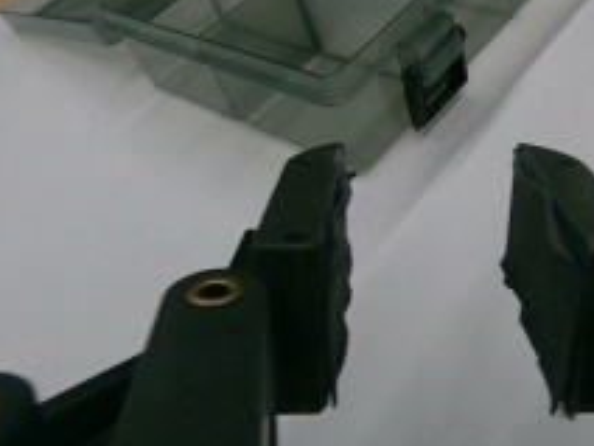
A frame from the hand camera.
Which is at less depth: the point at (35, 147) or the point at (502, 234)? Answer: point at (502, 234)
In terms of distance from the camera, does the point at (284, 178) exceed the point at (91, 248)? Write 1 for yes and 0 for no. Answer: 0
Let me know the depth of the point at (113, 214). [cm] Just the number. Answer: 23.2
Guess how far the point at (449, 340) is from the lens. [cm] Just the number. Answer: 15.3
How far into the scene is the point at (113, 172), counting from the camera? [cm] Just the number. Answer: 24.9
